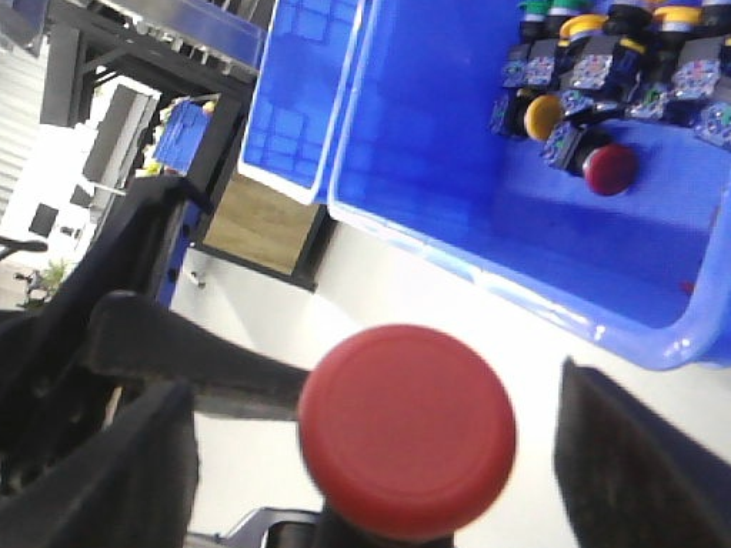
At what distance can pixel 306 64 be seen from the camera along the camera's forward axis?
0.974 meters

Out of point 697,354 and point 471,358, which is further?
point 697,354

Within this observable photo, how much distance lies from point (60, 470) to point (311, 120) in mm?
938

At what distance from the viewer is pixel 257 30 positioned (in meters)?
0.987

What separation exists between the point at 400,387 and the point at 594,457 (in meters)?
0.039

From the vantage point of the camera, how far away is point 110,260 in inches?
7.71

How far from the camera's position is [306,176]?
1.005 meters

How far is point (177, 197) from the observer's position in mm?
210

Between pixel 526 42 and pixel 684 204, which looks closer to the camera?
pixel 684 204

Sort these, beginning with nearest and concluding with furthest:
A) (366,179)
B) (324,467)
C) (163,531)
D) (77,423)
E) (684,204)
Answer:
(163,531) → (324,467) → (77,423) → (684,204) → (366,179)

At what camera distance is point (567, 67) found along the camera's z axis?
1.763 feet

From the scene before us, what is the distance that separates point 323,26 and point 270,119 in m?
0.149

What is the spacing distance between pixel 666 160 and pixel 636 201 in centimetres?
3.4

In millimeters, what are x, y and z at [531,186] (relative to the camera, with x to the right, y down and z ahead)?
(139, -73, 580)

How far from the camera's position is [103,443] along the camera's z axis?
0.094m

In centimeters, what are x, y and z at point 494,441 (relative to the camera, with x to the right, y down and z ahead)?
(2.3, 2.9, 12.4)

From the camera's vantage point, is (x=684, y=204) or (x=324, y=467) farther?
(x=684, y=204)

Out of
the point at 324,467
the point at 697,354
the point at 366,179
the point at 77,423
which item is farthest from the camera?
the point at 366,179

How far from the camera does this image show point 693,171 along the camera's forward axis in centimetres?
43.0

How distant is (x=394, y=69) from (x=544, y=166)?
15.5 cm

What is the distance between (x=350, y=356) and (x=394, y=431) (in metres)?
0.017

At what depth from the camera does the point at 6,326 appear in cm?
18.5

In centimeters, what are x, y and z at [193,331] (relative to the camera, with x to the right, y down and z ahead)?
(-4.6, 1.5, 18.8)
